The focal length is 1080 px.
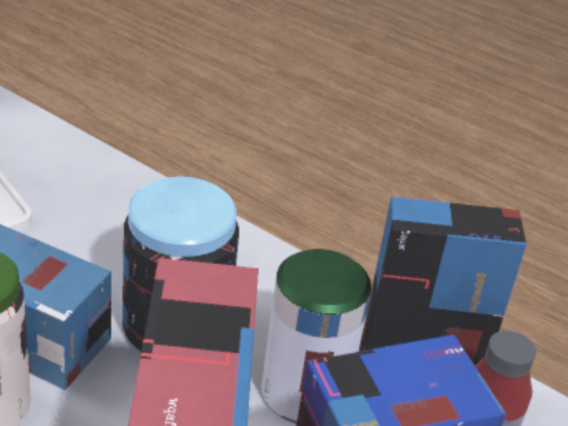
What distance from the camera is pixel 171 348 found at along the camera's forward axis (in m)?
0.56

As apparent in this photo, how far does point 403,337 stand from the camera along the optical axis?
797 mm

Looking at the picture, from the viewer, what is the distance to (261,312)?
89.7 centimetres

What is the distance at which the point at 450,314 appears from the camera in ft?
2.56

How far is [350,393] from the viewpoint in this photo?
23.29 inches

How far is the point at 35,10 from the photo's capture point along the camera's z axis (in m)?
2.77

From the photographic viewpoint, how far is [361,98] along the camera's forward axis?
8.475 ft

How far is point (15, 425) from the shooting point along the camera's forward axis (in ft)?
2.51
